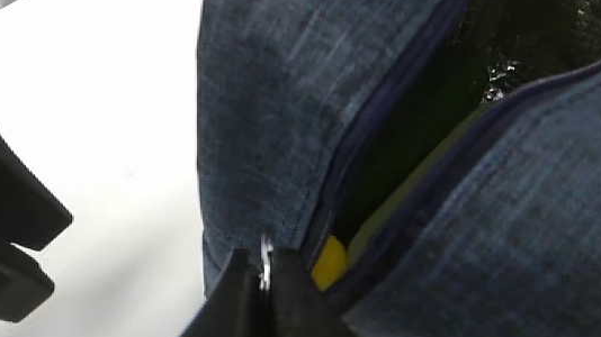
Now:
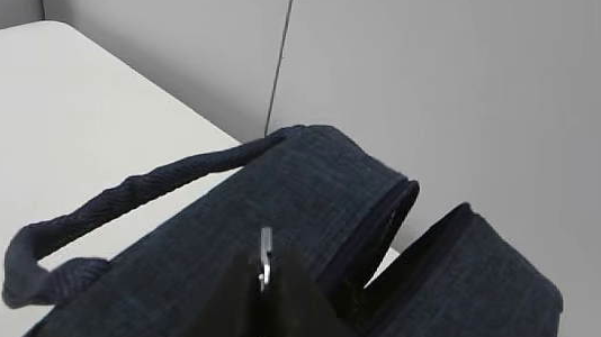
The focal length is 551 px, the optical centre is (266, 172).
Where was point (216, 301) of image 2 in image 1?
on the gripper
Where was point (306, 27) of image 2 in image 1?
out of view
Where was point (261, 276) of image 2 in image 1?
on the gripper
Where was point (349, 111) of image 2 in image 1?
out of view
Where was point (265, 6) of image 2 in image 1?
out of view
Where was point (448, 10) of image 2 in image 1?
out of view
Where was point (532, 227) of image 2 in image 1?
out of view
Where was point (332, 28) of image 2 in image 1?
out of view
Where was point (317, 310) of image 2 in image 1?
on the gripper
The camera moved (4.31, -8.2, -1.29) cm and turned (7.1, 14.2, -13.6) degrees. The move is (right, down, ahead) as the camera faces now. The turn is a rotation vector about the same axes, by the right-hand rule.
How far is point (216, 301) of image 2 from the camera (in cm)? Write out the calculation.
In image 1: it moves with the camera, so can't triangulate
Estimated depth ≈ 9.3 cm
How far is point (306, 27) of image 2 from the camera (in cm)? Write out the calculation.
In image 1: out of view, so can't triangulate
Estimated depth ≈ 50.8 cm
